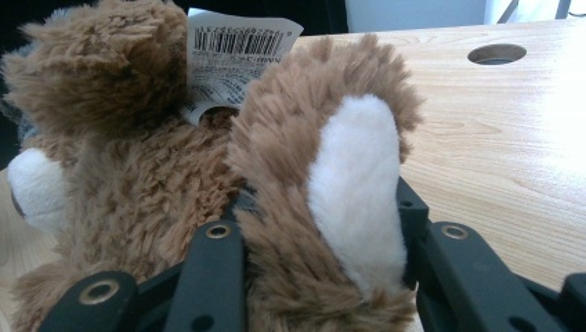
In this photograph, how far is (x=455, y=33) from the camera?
0.37 m

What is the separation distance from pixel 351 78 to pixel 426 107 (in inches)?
8.36

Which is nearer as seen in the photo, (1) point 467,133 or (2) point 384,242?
(2) point 384,242

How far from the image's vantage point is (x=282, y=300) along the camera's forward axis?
7.5 cm

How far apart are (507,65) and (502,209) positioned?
18.7 centimetres

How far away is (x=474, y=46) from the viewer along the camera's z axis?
1.102 feet

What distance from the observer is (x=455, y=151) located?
0.719 feet

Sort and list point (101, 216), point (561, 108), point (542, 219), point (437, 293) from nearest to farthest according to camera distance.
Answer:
point (437, 293), point (101, 216), point (542, 219), point (561, 108)

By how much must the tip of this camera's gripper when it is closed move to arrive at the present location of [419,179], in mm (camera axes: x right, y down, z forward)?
(79, 3, 96)

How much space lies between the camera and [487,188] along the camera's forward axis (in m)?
0.19

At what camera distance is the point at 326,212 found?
0.250 feet

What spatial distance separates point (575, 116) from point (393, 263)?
0.747 ft

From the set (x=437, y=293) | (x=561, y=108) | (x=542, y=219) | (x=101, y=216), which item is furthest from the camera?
(x=561, y=108)

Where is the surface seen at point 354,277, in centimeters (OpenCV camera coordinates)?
(1.6, 2.8, 7.6)

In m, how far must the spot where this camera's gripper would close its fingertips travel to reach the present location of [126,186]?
0.08

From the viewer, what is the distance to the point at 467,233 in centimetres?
8.0

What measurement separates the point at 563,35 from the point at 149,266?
0.41 meters

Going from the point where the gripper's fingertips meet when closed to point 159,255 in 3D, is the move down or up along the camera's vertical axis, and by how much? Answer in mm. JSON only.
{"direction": "down", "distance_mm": 24}

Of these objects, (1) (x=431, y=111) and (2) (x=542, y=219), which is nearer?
(2) (x=542, y=219)

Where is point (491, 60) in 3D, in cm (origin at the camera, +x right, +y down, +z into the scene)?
(20.3, -10.8, 30.4)

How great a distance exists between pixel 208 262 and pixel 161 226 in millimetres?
51

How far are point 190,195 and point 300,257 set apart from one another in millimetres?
55

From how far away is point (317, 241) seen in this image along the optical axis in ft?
0.25

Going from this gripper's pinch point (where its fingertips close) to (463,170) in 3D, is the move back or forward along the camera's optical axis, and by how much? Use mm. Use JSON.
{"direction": "forward", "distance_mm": 91}

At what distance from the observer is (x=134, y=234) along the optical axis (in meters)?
0.11

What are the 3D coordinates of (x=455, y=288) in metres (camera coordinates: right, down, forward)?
(0.034, 0.026, 0.062)

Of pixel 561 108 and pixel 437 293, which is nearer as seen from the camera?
pixel 437 293
